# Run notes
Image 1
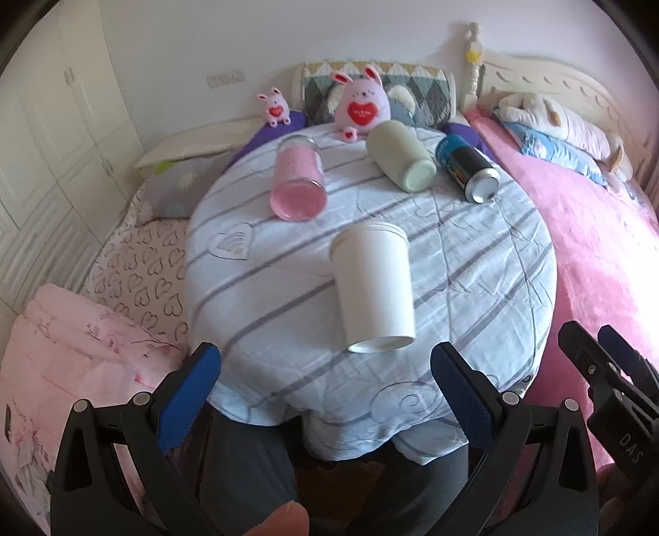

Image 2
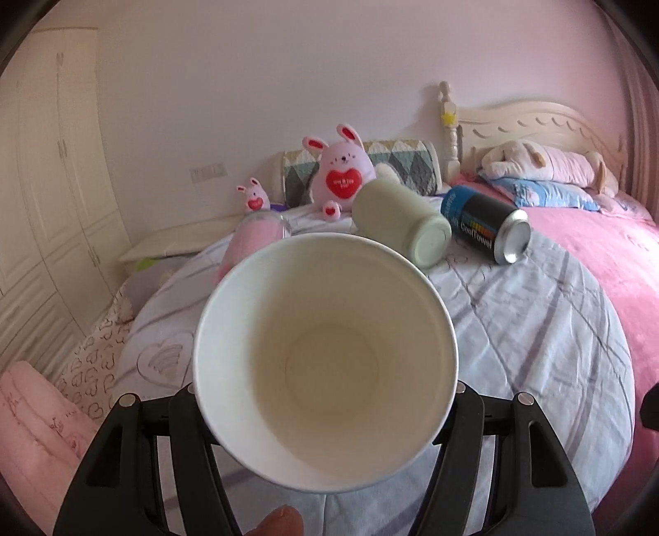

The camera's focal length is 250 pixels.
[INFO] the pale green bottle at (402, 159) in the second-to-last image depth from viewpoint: 306 mm.
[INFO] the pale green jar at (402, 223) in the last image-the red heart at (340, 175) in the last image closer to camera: The pale green jar.
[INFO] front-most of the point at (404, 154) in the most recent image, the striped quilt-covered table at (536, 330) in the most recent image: The striped quilt-covered table at (536, 330) in the most recent image.
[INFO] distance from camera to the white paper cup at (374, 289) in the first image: 189 mm.
